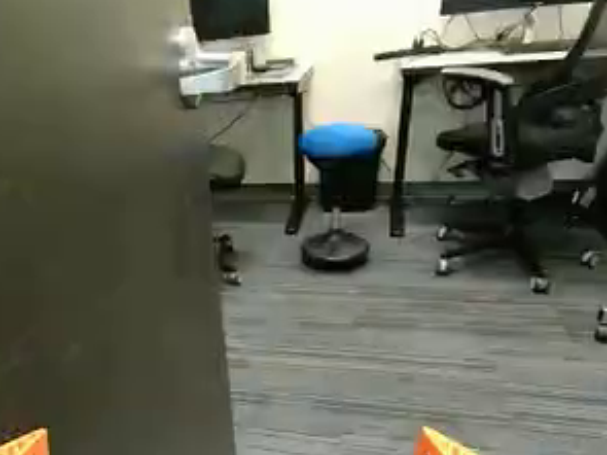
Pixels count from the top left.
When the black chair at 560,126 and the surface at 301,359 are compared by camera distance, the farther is the black chair at 560,126.
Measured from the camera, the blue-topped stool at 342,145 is 214cm away.
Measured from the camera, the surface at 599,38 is 190cm away.
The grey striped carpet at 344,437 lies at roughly 135cm from the camera.
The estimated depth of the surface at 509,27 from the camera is 283cm.
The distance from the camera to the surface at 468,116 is 301cm.
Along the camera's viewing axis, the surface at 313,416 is 142cm out.
